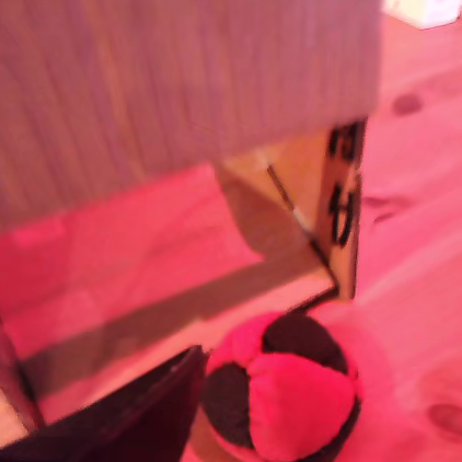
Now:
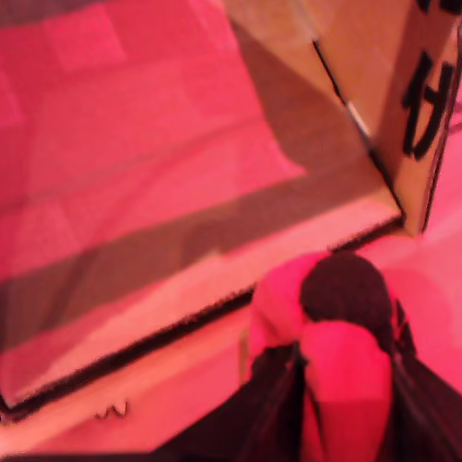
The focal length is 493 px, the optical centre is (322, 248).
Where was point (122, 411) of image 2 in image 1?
hidden
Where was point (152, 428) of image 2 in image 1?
hidden
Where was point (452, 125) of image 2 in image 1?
[375, 218]
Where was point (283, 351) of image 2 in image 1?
moved
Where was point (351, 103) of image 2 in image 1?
[297, 207]
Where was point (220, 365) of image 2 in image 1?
hidden
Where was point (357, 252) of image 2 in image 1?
[304, 315]
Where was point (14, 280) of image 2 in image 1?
[55, 345]
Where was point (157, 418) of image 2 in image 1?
hidden
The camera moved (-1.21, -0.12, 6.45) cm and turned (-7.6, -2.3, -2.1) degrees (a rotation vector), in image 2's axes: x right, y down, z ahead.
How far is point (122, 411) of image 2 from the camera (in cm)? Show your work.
Same point in image 1: hidden, so can't triangulate
Depth by eye ≈ 14.0 cm
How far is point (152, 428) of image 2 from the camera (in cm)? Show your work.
Same point in image 1: hidden, so can't triangulate
Depth by eye ≈ 13.7 cm
